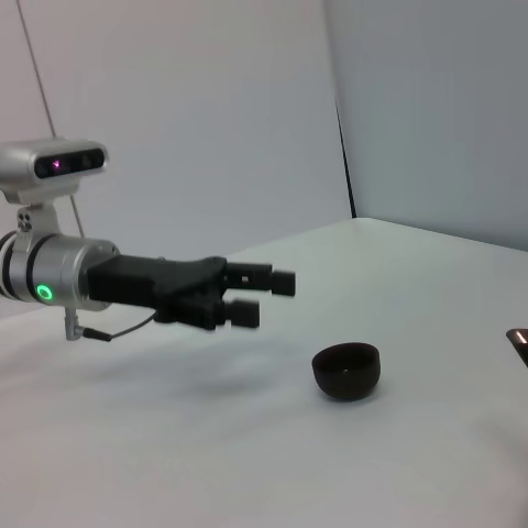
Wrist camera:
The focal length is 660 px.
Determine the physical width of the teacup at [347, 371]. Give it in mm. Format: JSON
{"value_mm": 48}

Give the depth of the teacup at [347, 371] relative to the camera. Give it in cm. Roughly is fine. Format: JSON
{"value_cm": 48}

